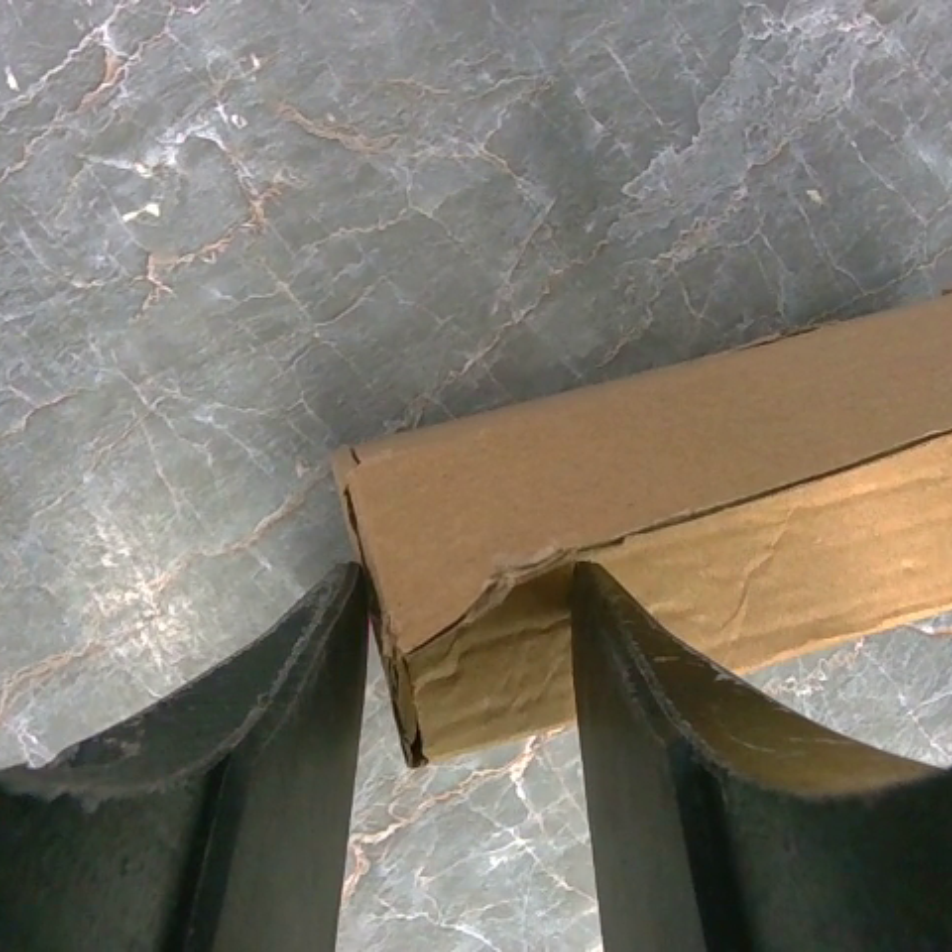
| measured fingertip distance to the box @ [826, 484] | 0.07 m |
